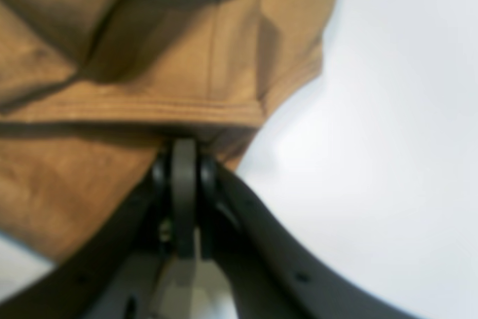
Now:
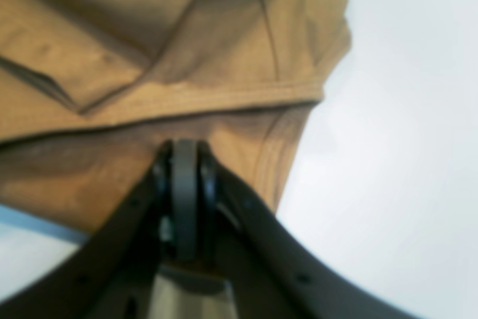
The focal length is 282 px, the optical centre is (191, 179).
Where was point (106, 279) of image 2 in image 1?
on the gripper
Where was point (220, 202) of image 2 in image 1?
on the gripper
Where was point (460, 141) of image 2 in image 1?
out of view
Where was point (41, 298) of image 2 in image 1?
on the gripper
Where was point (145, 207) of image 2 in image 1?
on the gripper
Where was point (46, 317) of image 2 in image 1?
on the gripper
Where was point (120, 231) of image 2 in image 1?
on the gripper
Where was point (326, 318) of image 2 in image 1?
on the gripper
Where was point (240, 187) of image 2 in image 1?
on the gripper
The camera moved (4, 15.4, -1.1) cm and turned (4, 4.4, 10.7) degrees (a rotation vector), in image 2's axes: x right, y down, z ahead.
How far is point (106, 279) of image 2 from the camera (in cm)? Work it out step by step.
Same point in image 1: it moves with the camera, so can't triangulate
Estimated depth ≈ 5.7 cm
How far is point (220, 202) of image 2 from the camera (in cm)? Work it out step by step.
Same point in image 1: it moves with the camera, so can't triangulate
Estimated depth ≈ 8.8 cm
